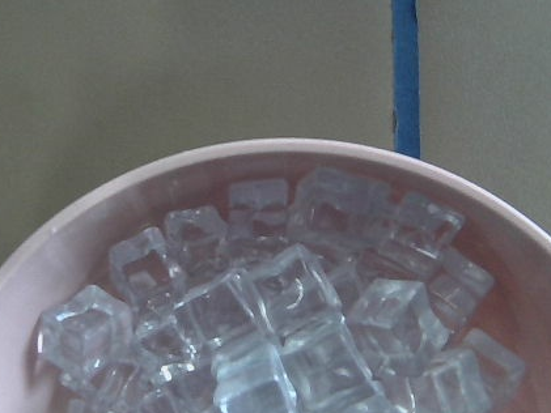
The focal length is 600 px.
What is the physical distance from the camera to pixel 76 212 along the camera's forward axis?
15.6 centimetres

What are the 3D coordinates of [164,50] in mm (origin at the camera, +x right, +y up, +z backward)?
(-46, 65, -248)

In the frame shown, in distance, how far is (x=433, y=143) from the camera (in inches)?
9.93

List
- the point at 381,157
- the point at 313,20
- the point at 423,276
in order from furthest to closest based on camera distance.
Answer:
1. the point at 313,20
2. the point at 423,276
3. the point at 381,157

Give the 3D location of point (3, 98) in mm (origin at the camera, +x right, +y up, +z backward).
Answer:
(-116, 46, -250)

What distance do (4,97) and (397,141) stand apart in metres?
0.17

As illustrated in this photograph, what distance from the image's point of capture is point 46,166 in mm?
253

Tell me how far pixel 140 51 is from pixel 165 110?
1.04 inches

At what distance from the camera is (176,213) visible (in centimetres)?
20.8

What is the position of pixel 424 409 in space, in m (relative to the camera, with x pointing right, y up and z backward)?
(0.047, -0.065, -0.198)

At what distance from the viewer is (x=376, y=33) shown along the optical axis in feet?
0.81

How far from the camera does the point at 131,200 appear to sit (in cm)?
17.3

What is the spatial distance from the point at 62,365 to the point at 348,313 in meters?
0.10

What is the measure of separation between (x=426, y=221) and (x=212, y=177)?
0.218ft

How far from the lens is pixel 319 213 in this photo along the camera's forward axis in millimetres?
193

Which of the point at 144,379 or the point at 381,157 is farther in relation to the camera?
the point at 144,379

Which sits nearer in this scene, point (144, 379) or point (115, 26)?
point (144, 379)

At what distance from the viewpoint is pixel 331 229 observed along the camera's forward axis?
0.636 ft

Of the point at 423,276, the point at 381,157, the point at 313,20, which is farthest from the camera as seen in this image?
the point at 313,20

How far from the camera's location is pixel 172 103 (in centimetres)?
25.1

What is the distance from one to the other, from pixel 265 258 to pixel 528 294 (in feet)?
0.27

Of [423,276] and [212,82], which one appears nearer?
[423,276]
